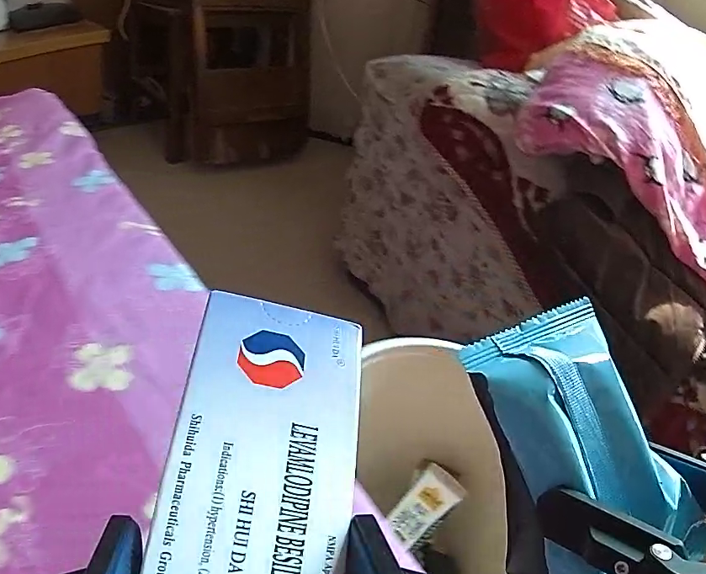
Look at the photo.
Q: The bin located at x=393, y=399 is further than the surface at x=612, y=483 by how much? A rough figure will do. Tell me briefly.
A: It's 34 cm deeper.
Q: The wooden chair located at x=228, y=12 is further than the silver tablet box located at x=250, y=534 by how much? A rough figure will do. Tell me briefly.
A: It's 112 cm deeper.
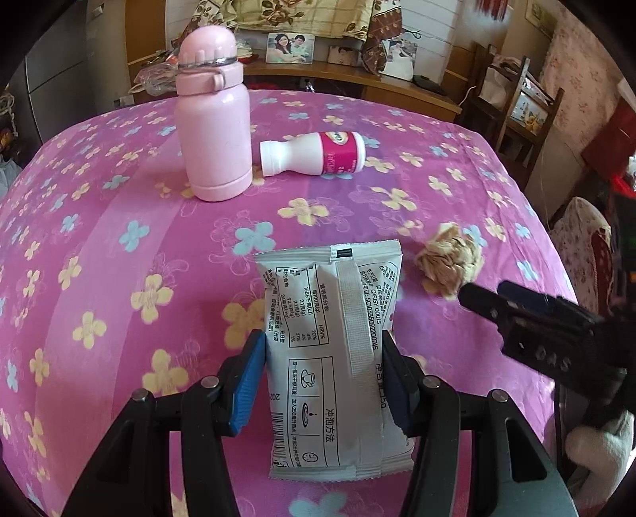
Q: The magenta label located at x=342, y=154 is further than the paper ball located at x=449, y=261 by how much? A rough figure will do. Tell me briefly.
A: It's 6 cm deeper.
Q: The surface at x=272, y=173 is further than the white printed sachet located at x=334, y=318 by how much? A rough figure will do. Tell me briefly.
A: It's 13 cm deeper.
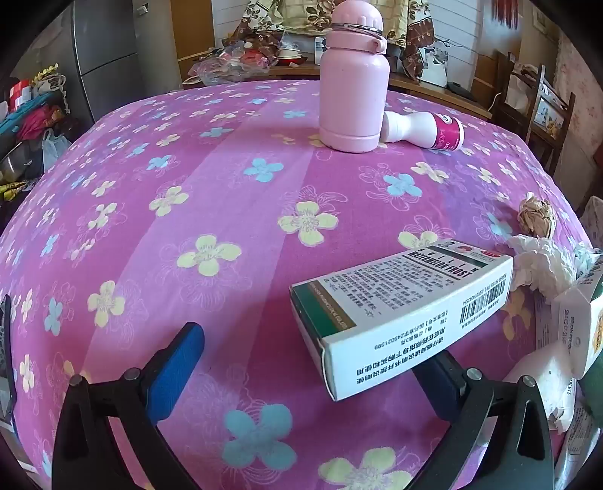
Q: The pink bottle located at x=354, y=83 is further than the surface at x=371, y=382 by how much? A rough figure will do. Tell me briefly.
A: It's 9 cm deeper.
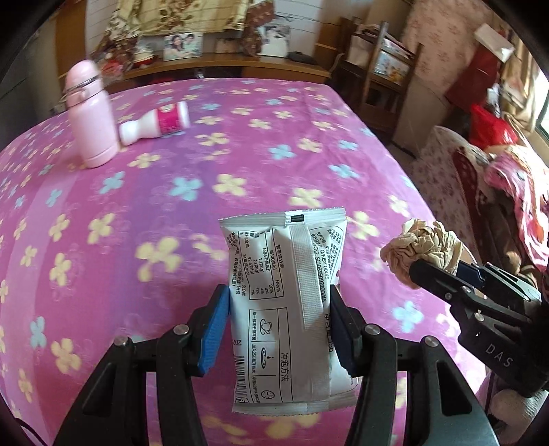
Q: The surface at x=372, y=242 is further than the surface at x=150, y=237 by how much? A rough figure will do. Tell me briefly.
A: It's 4 cm deeper.
